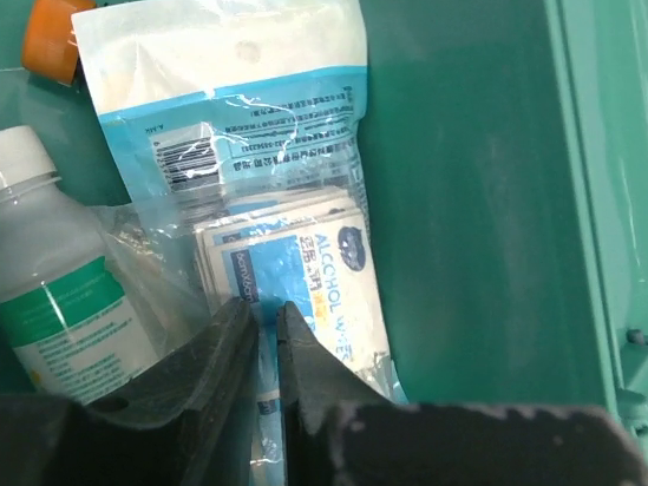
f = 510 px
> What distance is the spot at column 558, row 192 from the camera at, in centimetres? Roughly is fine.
14 cm, roughly.
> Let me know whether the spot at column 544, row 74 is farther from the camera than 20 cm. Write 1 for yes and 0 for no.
0
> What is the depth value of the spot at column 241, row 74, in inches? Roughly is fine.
Roughly 6 in from the viewpoint.
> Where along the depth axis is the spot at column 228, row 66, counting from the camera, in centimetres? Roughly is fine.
The spot at column 228, row 66 sits about 15 cm away.
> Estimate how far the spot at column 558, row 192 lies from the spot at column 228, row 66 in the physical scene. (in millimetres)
The distance is about 97 mm.
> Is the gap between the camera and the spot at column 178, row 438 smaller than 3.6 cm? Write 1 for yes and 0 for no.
0
